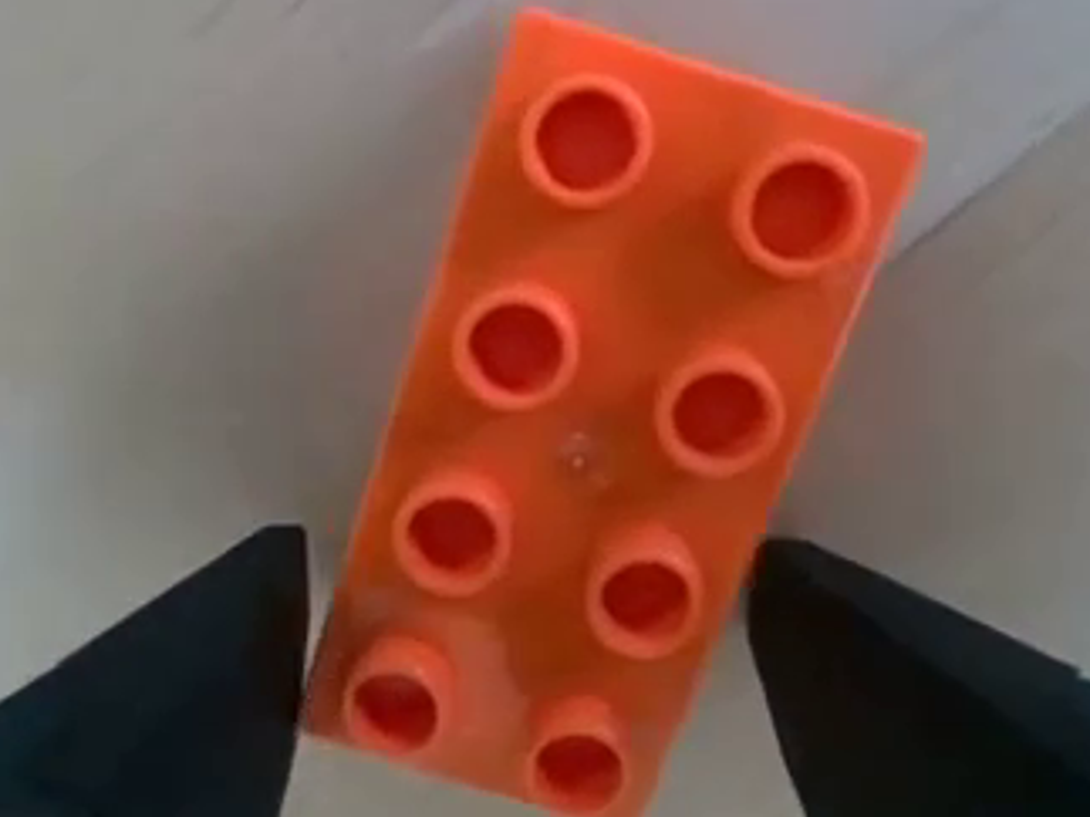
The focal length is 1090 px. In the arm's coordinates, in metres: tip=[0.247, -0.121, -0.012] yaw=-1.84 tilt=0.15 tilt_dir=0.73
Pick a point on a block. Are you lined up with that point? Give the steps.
Block: pixel (679, 204)
Where the gripper would land: (544, 561)
Gap right in the image: about 0.009 m
Gap up in the image: about 0.039 m
Image right, in the arm's axes = (cos(yaw), sin(yaw)) = (cos(-1.84), sin(-1.84)) = (-0.266, -0.964)
Image up, in the arm's axes = (-sin(yaw), cos(yaw)) = (0.964, -0.266)
Move = gap right * image right + gap up * image up = 0.009 * (-0.266, -0.964) + 0.039 * (0.964, -0.266) = (0.035, -0.019) m
New position = tip + move = (0.247, -0.121) + (0.035, -0.019) = (0.282, -0.140) m
Distance to move = sqrt(0.035^2 + (-0.019)^2) = 0.040 m
Lined up (within 0.02 m)? 0.040 >= 0.02, so no
